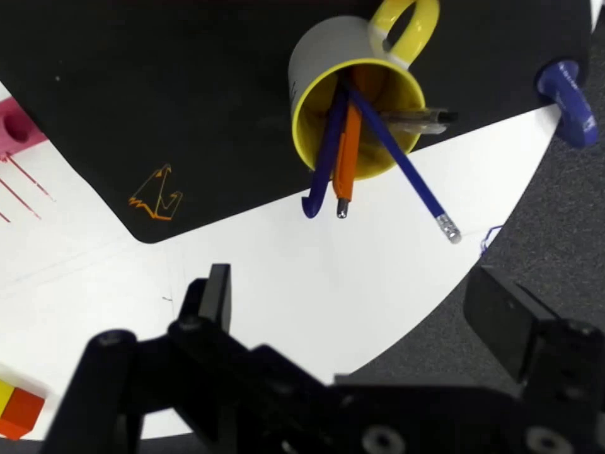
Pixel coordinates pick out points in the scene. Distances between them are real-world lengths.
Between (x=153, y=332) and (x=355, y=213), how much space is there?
300 mm

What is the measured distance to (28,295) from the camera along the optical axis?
51.6 cm

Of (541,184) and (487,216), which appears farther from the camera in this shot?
(541,184)

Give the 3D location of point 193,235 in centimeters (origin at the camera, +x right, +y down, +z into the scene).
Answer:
(-11.2, 0.9, 46.7)

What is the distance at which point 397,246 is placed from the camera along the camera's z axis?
485 millimetres

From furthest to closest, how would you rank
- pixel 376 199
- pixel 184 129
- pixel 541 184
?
pixel 541 184 → pixel 376 199 → pixel 184 129

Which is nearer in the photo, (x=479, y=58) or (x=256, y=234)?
(x=479, y=58)

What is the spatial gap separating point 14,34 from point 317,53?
23.2 centimetres

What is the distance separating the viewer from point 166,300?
0.529m

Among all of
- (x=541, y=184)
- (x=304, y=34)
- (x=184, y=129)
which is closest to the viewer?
(x=304, y=34)

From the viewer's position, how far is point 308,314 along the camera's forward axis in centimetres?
55.2

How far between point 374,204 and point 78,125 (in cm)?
27.7

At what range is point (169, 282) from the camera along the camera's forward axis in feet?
1.670

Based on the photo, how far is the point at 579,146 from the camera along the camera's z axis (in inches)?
15.24

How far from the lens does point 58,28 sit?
1.093ft

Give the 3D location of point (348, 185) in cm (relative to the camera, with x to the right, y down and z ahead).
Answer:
(2.8, -2.6, 28.9)

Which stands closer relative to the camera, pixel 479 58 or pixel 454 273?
pixel 479 58

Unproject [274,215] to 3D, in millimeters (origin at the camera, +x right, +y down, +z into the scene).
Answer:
(-28, -11, 454)

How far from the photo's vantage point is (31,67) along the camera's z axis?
1.149ft

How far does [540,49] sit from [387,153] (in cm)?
15.7

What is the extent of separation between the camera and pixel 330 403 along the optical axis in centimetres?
8.5

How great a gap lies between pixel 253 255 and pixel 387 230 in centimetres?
14.1

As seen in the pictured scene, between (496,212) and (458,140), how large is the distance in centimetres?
9.6
